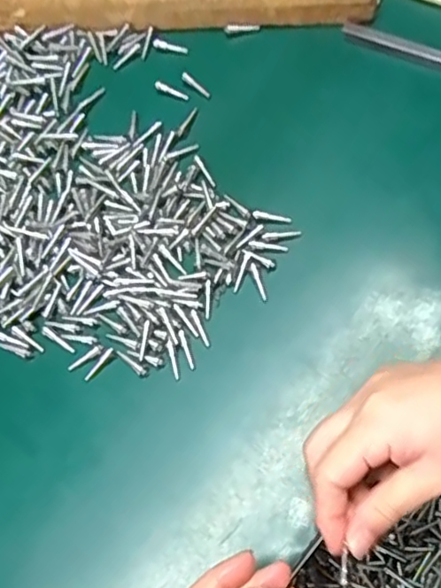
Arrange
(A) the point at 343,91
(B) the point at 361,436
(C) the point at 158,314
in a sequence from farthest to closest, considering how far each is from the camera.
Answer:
(A) the point at 343,91
(C) the point at 158,314
(B) the point at 361,436

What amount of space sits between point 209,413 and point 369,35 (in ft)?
0.90

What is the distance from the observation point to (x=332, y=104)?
43.6 centimetres

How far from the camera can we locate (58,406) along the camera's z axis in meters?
0.37

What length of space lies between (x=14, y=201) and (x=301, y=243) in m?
0.19

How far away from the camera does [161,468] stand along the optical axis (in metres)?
0.35

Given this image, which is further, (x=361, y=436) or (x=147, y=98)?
(x=147, y=98)

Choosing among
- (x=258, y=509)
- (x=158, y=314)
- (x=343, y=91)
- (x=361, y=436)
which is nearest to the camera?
(x=361, y=436)

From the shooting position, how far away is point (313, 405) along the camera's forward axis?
353mm

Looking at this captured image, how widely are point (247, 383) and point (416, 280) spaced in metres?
0.12

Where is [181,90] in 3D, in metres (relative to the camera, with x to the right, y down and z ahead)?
(-0.025, -0.134, 0.447)

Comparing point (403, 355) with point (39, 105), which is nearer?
point (403, 355)

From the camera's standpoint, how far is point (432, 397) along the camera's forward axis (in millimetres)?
273

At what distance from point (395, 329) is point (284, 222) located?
0.10 metres

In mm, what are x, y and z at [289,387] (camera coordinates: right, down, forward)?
(41, 56, 359)

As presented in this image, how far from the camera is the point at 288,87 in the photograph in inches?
17.25

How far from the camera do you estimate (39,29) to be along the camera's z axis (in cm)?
47.2

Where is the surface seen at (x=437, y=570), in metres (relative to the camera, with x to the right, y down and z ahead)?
(0.156, 0.199, 0.413)

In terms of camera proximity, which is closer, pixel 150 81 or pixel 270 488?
pixel 270 488

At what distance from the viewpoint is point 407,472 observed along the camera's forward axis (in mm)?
277

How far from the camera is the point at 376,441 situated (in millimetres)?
270

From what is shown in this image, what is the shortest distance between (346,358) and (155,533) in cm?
15.0

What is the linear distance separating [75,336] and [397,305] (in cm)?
19.7
